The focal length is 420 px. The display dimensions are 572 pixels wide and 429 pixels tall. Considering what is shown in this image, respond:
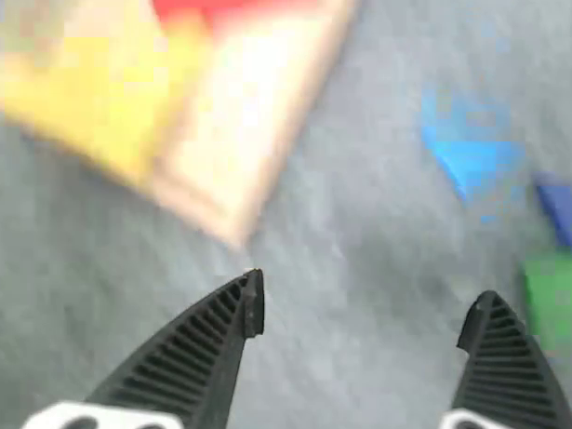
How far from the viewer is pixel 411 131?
18.9cm

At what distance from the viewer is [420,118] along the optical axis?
189 mm

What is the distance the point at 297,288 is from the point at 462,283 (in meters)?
0.077

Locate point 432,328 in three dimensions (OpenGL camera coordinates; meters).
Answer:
(0.068, -0.053, -0.193)

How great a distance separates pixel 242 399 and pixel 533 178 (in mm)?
168

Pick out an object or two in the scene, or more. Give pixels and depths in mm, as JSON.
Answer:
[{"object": "tray", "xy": [260, 132], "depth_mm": 186}, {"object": "blue triangle", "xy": [469, 154], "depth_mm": 186}]

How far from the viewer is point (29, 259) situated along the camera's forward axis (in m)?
0.188

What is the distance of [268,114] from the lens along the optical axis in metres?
0.186

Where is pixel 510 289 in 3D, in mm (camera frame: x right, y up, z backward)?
(105, -35, -194)

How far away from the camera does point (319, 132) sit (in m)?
0.187

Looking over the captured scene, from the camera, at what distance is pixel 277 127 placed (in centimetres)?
18.6

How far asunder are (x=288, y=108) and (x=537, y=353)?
0.134 m

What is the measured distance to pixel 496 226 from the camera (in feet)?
0.631

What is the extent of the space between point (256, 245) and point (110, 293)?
6.8 cm

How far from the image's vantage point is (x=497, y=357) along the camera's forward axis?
90 millimetres
